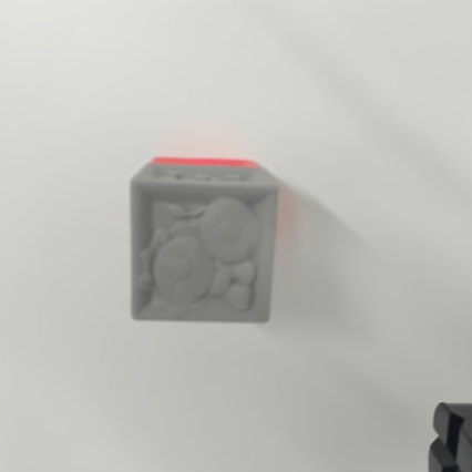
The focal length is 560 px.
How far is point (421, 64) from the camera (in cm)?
28.8
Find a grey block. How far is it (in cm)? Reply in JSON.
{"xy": [204, 213], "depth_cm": 20.4}
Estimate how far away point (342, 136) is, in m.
0.30
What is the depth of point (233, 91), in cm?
29.0
